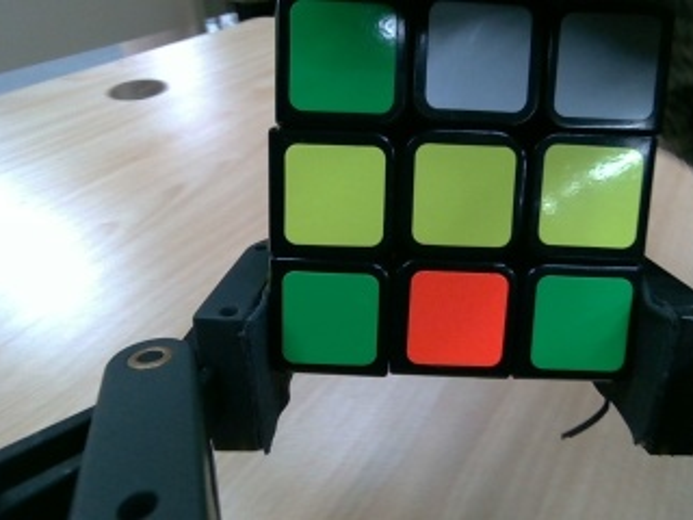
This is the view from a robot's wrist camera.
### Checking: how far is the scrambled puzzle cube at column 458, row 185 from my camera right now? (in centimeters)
7

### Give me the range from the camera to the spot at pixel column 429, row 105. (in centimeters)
7

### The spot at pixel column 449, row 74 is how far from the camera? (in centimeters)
7

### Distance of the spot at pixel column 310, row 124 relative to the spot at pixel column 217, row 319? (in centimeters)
3

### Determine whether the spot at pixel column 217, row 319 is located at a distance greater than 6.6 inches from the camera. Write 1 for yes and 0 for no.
0

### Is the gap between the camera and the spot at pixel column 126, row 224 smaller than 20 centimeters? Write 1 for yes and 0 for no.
0

